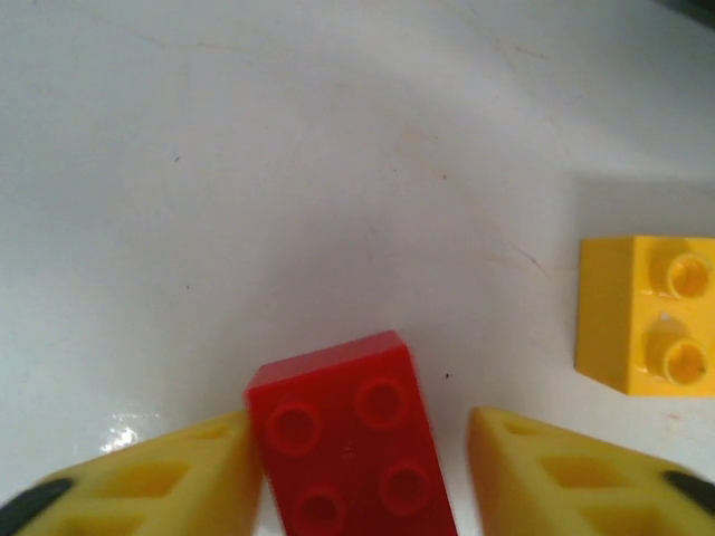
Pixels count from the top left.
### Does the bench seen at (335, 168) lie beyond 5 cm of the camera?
yes

